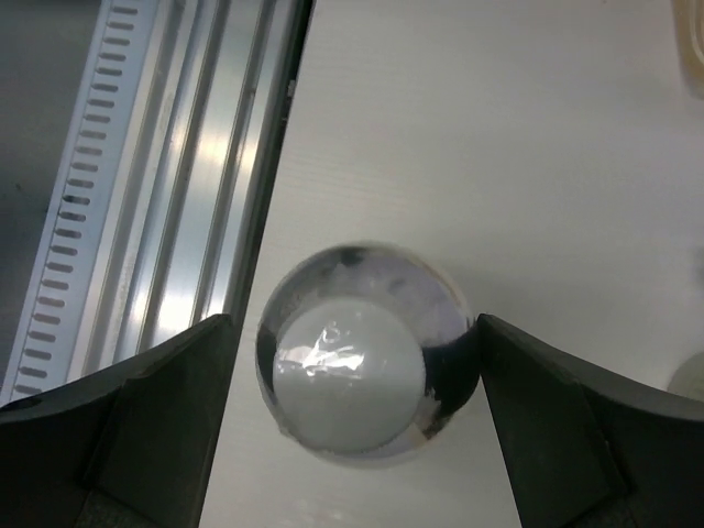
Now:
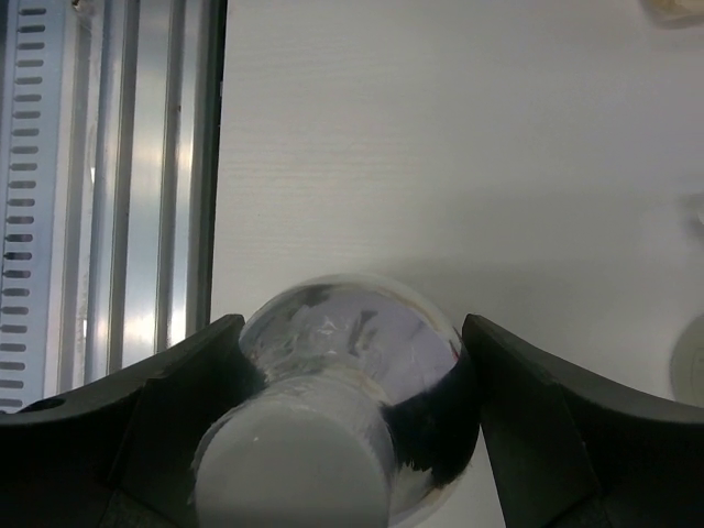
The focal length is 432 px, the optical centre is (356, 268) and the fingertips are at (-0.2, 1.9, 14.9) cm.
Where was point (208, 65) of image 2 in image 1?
[286, 58]
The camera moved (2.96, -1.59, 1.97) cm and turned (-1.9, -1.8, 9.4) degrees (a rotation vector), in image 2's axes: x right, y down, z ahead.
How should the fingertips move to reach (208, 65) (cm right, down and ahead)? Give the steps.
In image 1: (286, 58)
Lens distortion: small
Without the rotation = (286, 58) rotated by (1.9, 1.8, -9.4) degrees = (264, 55)
Shift in x = 264 − 208 = 56 px
Pixels from centre = 264 − 356 = -92 px
Depth = (focal length × move right − pixels from centre × move ahead) / shift = (432 × 2.96 − (-92) × 1.97) / 56 = (1278.72 − (-181.24)) / 56 = 1459.96 / 56 = 26.1 cm
Right of the camera = (x − centre x) × depth / focal length = (208 − 356) × 26.1 / 432 = -8.9 cm
Down from the camera = (y − centre y) × depth / focal length = (65 − 268) × 26.1 / 432 = -12.3 cm
From the fingertips = (right, down, depth) − fingertips = (-8.9, -12.3, 26.1) − (-0.2, 1.9, 14.9) = (-8.7, -14.2, 11.2) cm
Would the fingertips close on that exact spot? no
